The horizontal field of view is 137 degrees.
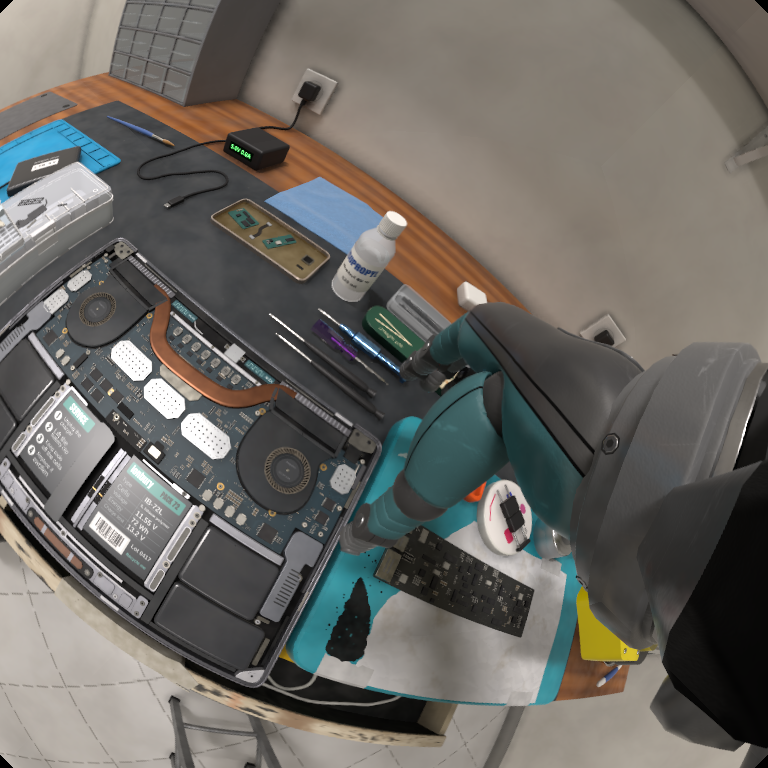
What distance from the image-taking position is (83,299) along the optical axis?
189mm

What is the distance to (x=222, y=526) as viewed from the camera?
0.631ft

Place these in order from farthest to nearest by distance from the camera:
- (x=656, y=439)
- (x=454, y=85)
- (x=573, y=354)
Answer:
1. (x=454, y=85)
2. (x=573, y=354)
3. (x=656, y=439)

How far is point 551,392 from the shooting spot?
6.4cm

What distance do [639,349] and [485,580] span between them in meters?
0.650

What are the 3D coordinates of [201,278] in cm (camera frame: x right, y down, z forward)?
(-18.6, -10.8, 28.0)

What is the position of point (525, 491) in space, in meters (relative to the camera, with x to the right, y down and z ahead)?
(0.034, 0.026, 0.070)

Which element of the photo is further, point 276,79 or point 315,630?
point 276,79

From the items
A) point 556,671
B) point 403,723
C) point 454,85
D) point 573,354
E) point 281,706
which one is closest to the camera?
point 573,354

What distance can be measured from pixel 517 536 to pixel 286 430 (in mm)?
265

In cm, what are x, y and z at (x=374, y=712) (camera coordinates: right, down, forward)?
(-1.1, 36.9, 22.7)

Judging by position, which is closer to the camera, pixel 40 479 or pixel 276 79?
pixel 40 479

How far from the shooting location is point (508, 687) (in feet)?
0.725

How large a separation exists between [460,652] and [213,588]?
0.226 m

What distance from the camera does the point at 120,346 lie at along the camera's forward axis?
199 millimetres

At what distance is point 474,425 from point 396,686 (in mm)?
258

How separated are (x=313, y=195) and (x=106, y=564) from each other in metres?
0.521

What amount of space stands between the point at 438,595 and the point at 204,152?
65.7 cm

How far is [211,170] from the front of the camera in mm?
346

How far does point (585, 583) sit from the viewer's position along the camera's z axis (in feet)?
0.151

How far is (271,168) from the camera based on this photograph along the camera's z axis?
42.2 cm

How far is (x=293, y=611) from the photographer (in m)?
0.191

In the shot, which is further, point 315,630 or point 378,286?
point 378,286
